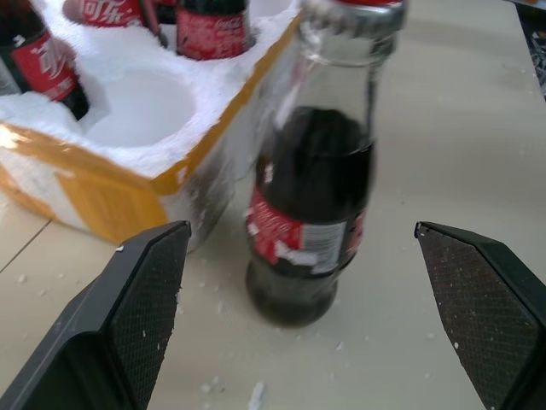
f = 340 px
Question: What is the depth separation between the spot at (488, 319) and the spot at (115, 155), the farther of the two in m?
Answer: 0.083

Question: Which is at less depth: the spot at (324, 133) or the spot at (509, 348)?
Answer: spot at (509, 348)

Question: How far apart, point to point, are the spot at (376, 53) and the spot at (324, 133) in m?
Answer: 0.030

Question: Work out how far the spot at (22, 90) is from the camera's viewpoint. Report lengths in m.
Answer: 0.181

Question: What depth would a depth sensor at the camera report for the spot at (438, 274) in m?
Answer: 0.090

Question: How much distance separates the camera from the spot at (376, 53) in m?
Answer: 0.097

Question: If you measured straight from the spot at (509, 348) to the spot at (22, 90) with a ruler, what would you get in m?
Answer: 0.235

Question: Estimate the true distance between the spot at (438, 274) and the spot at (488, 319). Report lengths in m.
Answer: 0.021

